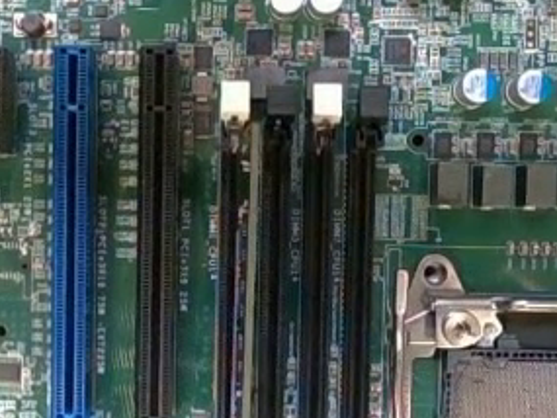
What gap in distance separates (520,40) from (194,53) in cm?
7.9

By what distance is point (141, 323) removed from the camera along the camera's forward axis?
182 millimetres

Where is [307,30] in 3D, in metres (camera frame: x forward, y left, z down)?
(0.192, -0.007, -0.043)

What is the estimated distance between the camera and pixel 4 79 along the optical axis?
0.588 feet

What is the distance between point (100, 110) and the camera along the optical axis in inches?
7.39

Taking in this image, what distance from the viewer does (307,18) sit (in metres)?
0.19

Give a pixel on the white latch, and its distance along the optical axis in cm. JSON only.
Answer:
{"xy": [233, 104], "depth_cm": 17.2}

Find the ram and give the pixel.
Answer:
(249, 333)

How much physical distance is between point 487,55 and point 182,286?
0.09 meters

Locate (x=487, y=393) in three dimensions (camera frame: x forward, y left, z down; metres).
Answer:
(0.193, -0.050, 0.045)

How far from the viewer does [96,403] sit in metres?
0.19

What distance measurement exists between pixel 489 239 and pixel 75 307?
0.10 meters

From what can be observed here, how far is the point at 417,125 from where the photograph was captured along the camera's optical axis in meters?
0.19

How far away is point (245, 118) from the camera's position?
174 mm

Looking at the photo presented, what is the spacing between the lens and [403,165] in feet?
0.63

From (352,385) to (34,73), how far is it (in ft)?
0.36
